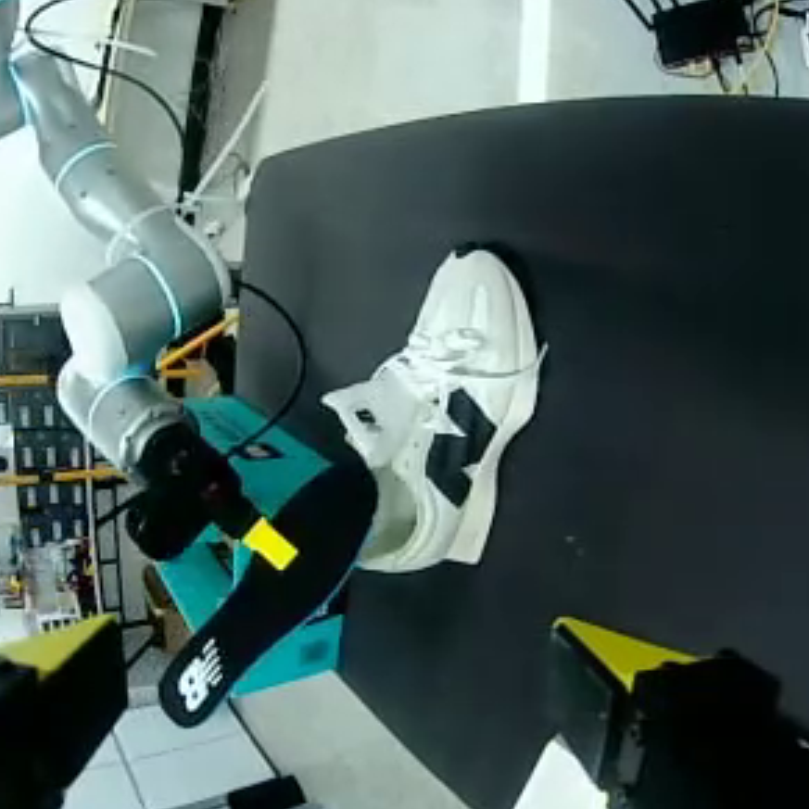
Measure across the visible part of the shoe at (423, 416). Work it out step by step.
True size ≈ 28.0 cm
Opposite edges: (369, 567), (484, 252)
Size in pixels = √((484 - 369)² + (567 - 252)²) = 335 px
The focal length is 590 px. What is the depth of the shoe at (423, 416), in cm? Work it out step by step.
Depth = focal length × true size / size in pixels = 590 × 28.0 / 335 = 49.3 cm
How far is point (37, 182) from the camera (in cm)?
270.7
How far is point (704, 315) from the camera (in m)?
0.33
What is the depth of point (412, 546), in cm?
48.6
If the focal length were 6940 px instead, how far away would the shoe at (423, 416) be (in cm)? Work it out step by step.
Depth = focal length × true size / size in pixels = 6940 × 28.0 / 335 = 580.1 cm
